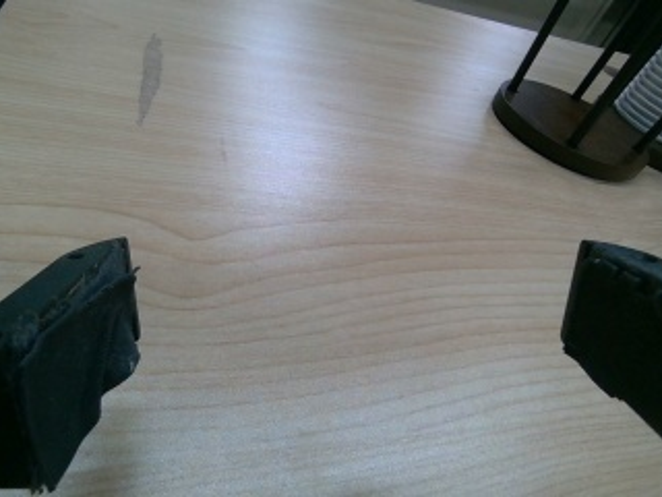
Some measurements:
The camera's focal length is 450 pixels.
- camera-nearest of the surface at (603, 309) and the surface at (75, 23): The surface at (603, 309).
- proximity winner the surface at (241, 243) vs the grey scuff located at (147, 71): The surface at (241, 243).
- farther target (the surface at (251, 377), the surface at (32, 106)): The surface at (32, 106).
